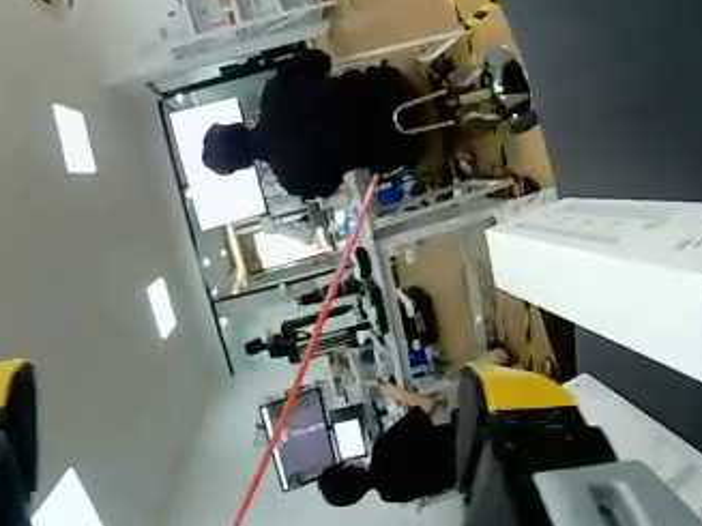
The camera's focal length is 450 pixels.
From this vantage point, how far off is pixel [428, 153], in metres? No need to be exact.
1.63 metres
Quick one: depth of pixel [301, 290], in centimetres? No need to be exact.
614 centimetres
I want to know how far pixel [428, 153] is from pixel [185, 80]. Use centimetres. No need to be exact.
466 centimetres
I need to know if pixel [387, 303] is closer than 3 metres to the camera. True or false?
true
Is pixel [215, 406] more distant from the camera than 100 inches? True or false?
true
